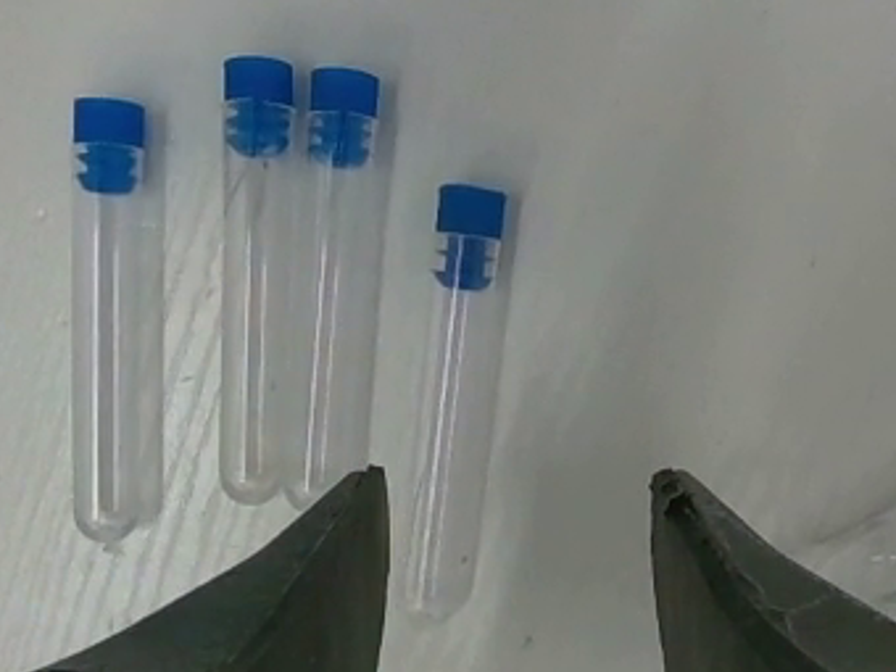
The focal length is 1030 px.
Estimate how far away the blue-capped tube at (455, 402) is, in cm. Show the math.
True size ≈ 8.5 cm
Opposite edges: (431, 617), (480, 188)
Apparent size = sqrt((480 - 431)^2 + (617 - 188)^2) = 432 px
Depth = focal length * true size / apparent size = 1030 * 8.5 / 432 = 20.3 cm
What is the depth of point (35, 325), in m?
0.202
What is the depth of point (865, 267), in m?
0.201
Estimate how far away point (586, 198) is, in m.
0.201
